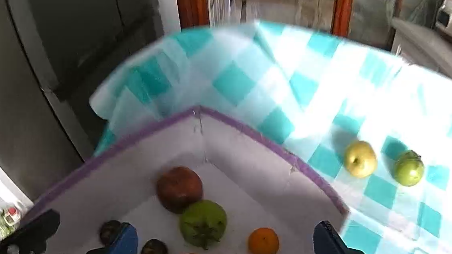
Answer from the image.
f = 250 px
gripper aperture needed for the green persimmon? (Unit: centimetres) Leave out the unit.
6.2

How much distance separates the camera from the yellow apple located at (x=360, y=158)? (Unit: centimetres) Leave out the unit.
35.3

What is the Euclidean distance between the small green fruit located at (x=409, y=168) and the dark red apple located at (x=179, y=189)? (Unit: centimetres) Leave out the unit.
37.2

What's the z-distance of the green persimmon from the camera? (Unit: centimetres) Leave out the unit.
28.4

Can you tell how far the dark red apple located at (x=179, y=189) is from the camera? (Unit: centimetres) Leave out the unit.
32.2

